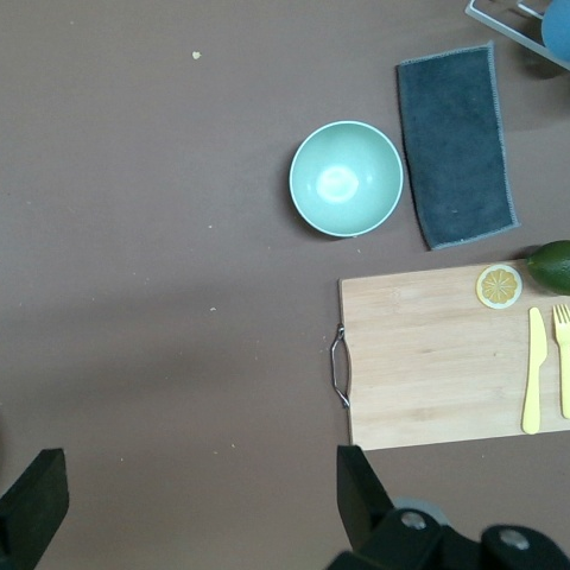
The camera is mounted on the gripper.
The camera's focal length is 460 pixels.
- Width of the pale green bowl greater than 3 inches?
A) Yes
B) No
- A)
- Report the depth value at the cutting board at [437, 359].
A) 7.0 inches
B) 44.3 inches
C) 24.0 inches
D) 13.0 inches
- C)
- Distance, the cutting board at [437, 359] to the yellow knife at [537, 335]?
A) 10.0 inches
B) 5.3 inches
- B)
